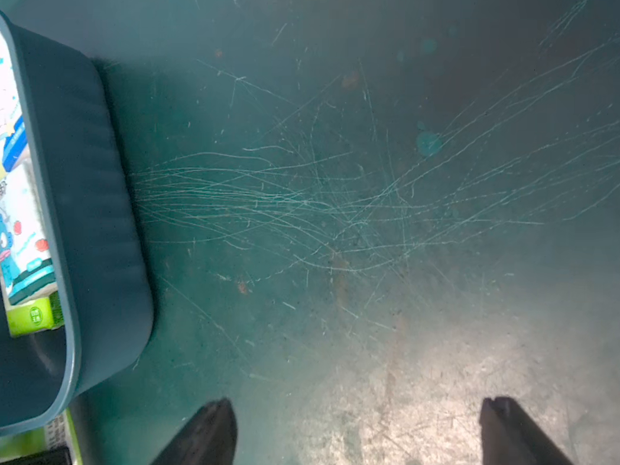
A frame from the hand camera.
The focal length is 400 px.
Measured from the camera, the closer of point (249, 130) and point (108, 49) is point (249, 130).
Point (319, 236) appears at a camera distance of 23 cm.
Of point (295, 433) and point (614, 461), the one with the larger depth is point (295, 433).
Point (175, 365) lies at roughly 29 cm from the camera.
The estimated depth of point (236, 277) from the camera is 26 cm.
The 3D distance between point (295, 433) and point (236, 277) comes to 9 cm.
